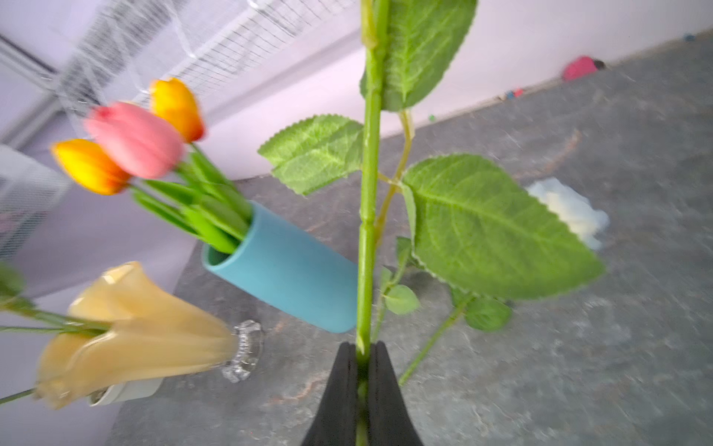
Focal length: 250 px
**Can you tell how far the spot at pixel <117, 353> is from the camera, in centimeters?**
Approximately 26.4 cm.

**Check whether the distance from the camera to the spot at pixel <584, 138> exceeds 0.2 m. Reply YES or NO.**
YES.

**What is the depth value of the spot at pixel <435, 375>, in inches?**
Approximately 11.3 in.

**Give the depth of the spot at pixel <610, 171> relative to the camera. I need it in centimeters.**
Approximately 29.9 cm.

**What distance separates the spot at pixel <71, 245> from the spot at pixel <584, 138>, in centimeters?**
Approximately 97.0 cm.

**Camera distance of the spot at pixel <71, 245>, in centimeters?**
Approximately 54.9 cm.

